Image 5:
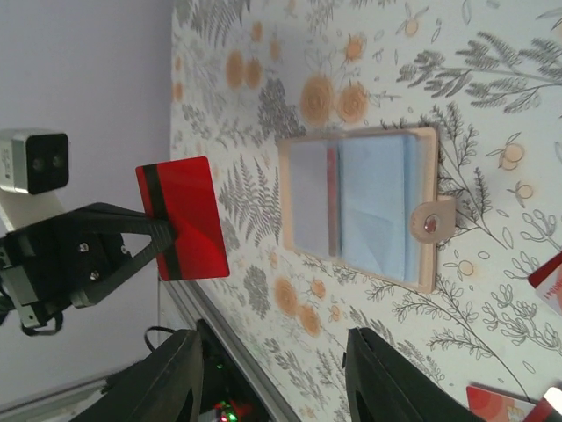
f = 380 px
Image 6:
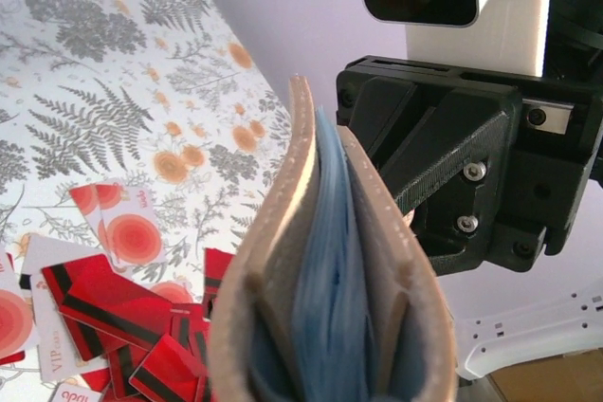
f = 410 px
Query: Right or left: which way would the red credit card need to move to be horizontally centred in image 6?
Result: right
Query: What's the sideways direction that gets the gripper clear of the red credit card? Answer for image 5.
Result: right
